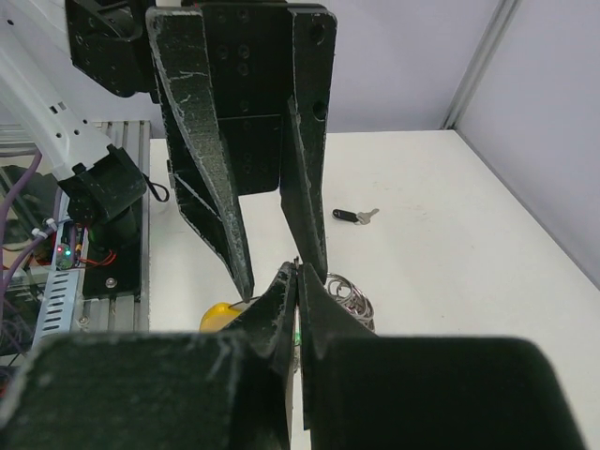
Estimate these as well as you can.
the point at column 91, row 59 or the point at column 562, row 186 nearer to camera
The point at column 91, row 59
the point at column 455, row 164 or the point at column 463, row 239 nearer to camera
The point at column 463, row 239
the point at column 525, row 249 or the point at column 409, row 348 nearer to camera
The point at column 409, row 348
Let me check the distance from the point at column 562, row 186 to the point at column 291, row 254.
53.0 cm
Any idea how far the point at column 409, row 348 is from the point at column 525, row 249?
72.4 cm
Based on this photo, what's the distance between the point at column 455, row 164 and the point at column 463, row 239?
22.8 cm
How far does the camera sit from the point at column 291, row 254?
56.1 cm
